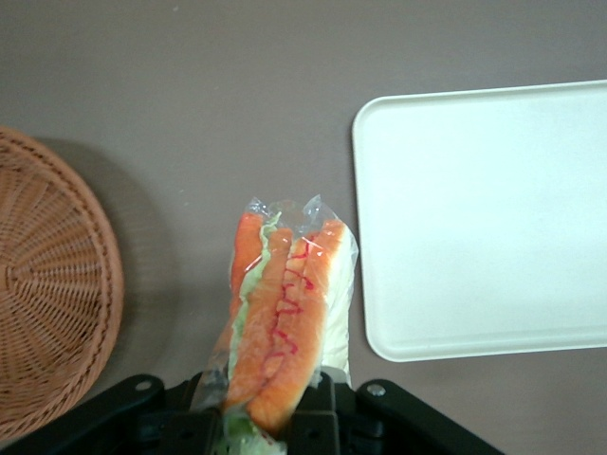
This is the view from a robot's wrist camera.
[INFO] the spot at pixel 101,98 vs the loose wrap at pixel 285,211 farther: The spot at pixel 101,98.
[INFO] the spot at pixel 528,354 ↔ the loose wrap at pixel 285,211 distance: 34.3 cm.
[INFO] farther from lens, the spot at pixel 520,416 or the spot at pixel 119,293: The spot at pixel 520,416.
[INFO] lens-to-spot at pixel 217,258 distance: 38.1 cm.
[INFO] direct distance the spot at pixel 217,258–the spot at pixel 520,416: 35.9 cm.
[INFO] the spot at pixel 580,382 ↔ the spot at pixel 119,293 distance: 46.7 cm.
